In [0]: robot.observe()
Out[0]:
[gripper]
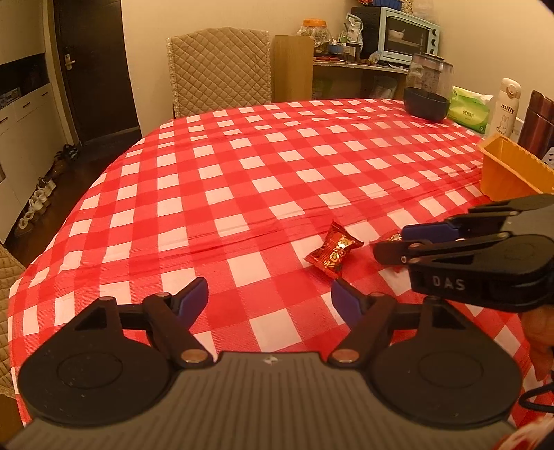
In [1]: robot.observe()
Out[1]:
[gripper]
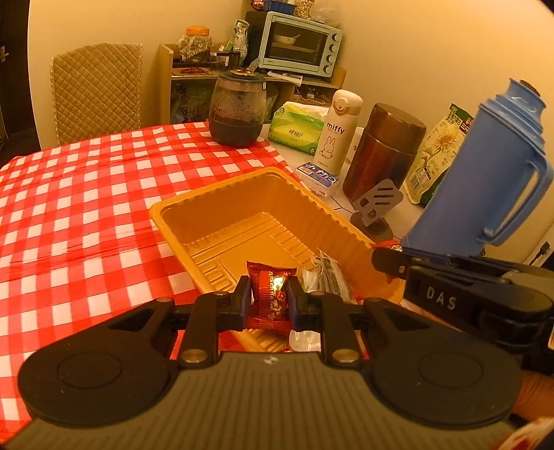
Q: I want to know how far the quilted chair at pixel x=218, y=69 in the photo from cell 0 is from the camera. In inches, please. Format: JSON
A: {"value_in": 35.7}
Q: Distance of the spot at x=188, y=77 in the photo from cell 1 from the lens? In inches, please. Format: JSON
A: {"value_in": 34.2}
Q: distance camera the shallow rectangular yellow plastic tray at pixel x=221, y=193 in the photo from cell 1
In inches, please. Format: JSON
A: {"value_in": 13.6}
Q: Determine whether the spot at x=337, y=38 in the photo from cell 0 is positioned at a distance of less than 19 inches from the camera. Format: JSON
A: {"value": false}
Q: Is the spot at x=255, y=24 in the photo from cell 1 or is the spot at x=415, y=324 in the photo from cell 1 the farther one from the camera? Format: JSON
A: {"value": "spot at x=255, y=24 in the photo from cell 1"}
